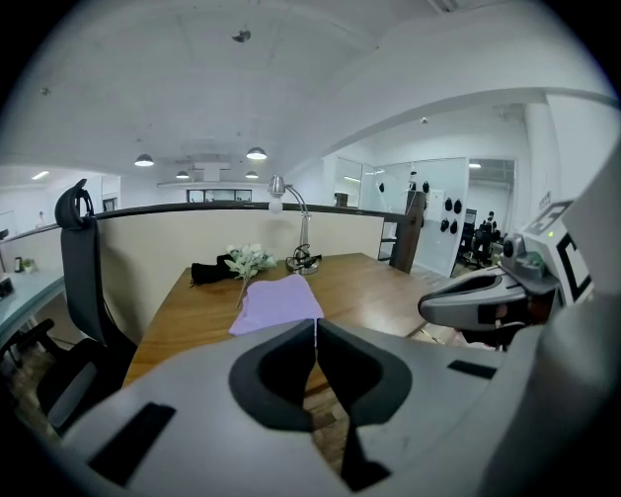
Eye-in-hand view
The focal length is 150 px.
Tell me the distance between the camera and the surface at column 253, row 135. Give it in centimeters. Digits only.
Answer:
335.8
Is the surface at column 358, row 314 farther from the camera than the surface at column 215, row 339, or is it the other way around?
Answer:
surface at column 358, row 314
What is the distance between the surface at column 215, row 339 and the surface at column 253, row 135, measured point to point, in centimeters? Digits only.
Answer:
471.3
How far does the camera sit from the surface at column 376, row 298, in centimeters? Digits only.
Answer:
47.2
